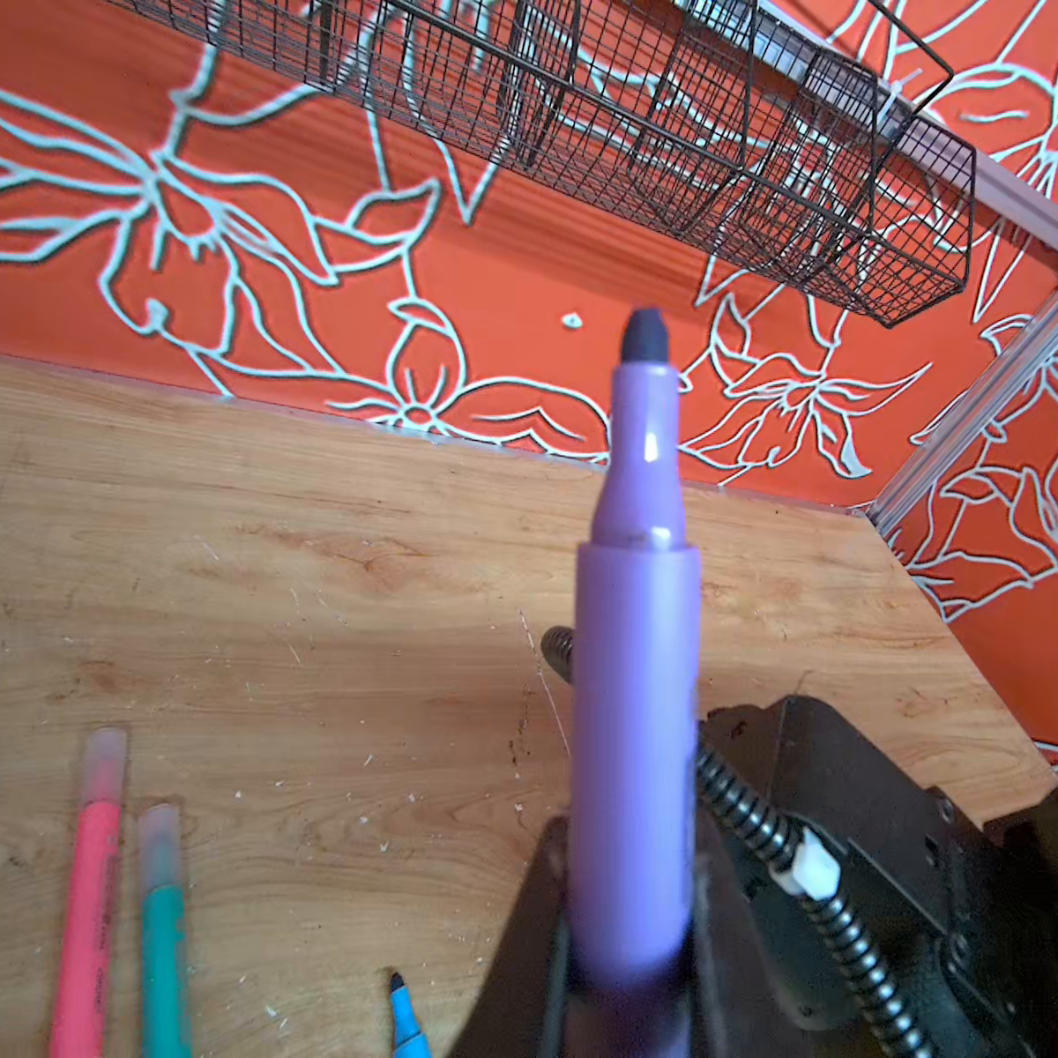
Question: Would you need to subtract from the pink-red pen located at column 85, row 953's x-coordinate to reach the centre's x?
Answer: No

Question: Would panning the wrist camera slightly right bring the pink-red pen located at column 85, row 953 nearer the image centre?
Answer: No

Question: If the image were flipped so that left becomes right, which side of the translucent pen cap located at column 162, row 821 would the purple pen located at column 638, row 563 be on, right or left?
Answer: Left

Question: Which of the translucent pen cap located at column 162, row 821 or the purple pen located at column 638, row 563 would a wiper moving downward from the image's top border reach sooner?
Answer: The purple pen

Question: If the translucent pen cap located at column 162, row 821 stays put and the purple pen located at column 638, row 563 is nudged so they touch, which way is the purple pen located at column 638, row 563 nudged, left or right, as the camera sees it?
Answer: Left

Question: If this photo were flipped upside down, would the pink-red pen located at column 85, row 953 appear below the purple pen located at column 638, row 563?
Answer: No

